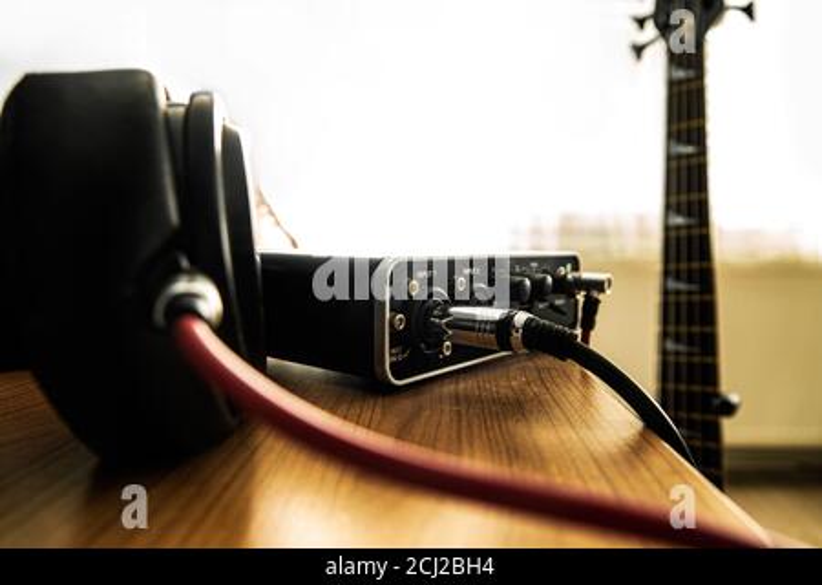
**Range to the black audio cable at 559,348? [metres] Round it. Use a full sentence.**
From the viewpoint of this photo, the black audio cable at 559,348 is 0.30 metres away.

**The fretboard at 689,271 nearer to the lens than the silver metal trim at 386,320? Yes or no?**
No.

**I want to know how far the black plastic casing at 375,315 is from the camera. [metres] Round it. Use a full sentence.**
The black plastic casing at 375,315 has a depth from the camera of 0.32 metres.

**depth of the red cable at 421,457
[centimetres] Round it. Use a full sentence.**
Measured from the camera, the red cable at 421,457 is 18 centimetres away.

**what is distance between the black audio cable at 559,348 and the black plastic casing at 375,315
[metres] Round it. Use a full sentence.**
The vector from the black audio cable at 559,348 to the black plastic casing at 375,315 has a length of 0.09 metres.

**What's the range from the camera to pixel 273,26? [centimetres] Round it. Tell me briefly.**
In camera coordinates, pixel 273,26 has a depth of 79 centimetres.

